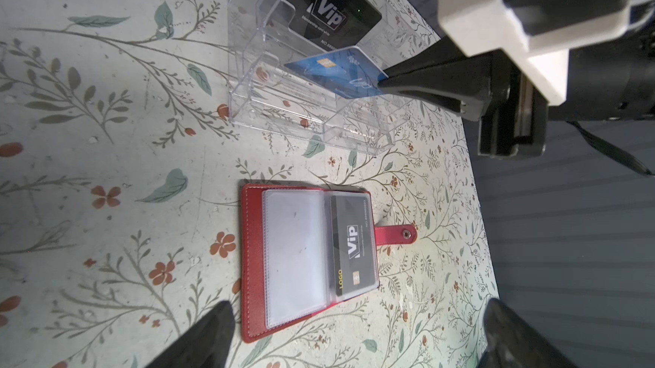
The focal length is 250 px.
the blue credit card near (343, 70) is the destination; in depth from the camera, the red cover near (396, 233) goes closer
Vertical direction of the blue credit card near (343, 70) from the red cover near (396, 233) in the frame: up
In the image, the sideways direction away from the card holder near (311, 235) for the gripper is right.
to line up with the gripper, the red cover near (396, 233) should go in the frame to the left.
